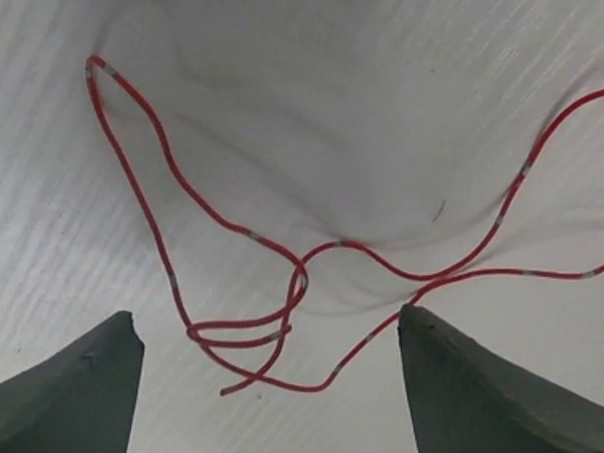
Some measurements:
<question>What is the true 3D distance from the spot at (132, 336) to the spot at (40, 160) (mm)?</question>
<answer>45 mm</answer>
<question>Depth to the spot at (122, 76), please. In mm, please.</question>
<answer>126 mm</answer>
<question>How much farther away does the spot at (582, 333) sit than the spot at (553, 232) (mm)?</question>
<answer>26 mm</answer>
<question>Not the pixel distance, the real one: how far is the spot at (534, 16) from the spot at (551, 39) (mm)?</question>
<answer>7 mm</answer>
<question>What distance is the spot at (40, 160) from the camera at (mm)?</question>
<answer>138 mm</answer>
<question>How much distance separates the camera from the spot at (132, 336) (mm)?</question>
<answer>133 mm</answer>
<question>distance camera the spot at (551, 39)
In mm, please.</question>
<answer>136 mm</answer>
<question>distance from the spot at (582, 333) to the spot at (122, 76) (mm)?</question>
<answer>155 mm</answer>
